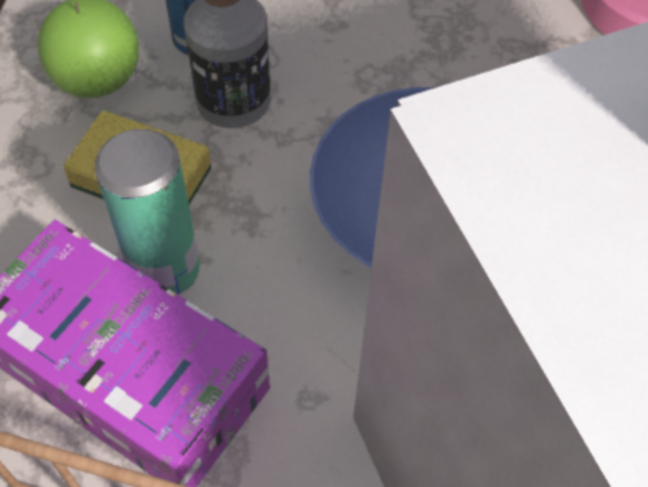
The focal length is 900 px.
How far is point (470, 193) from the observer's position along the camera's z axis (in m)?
0.322

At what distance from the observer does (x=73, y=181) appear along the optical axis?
27.14 inches

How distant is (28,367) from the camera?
0.550 meters

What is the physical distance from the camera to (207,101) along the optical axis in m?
0.717

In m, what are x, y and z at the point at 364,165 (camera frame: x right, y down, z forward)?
(0.031, -0.060, 0.706)

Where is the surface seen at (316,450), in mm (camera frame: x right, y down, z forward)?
(-5, 136, 589)

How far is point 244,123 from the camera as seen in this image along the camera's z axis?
73.4 cm

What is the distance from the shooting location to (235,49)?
0.663m

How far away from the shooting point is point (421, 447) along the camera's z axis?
0.455 metres

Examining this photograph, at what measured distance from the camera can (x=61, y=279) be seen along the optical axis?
1.917 ft

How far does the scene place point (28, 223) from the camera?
0.682m

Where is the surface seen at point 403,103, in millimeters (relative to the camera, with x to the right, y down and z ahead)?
(29, -53, 344)

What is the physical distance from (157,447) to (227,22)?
311mm
